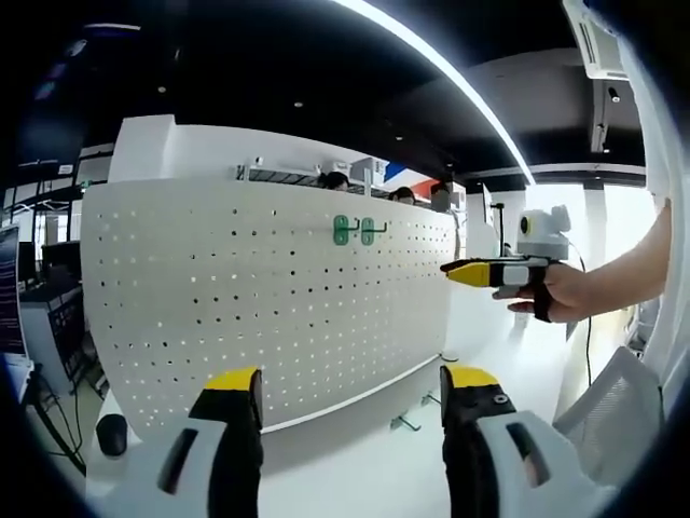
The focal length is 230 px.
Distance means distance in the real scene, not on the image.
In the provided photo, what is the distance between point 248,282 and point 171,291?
0.099m

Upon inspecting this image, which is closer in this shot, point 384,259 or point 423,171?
point 384,259

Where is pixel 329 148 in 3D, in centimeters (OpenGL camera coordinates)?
(-28.2, 169.1, -304.0)

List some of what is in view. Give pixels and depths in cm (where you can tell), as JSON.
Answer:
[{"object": "white table", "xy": [367, 475]}, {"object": "white pegboard mounting plate", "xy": [268, 301], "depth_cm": 27.7}]

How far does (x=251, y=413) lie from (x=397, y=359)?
42.8cm

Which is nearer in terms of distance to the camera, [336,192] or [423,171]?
[336,192]

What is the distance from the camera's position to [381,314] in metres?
0.400

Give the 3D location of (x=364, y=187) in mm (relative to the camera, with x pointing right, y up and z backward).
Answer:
(209, 977, -2799)

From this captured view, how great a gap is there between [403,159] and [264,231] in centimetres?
409.4

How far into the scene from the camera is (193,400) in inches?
8.40

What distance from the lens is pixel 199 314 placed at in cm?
22.4

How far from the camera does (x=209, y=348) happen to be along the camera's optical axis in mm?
232

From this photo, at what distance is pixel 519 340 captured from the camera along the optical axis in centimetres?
56.5

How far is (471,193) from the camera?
4861mm

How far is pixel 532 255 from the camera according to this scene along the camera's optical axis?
22.1cm

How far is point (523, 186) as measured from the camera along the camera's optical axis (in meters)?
4.039

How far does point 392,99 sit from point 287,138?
147.2cm

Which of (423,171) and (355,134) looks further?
(423,171)
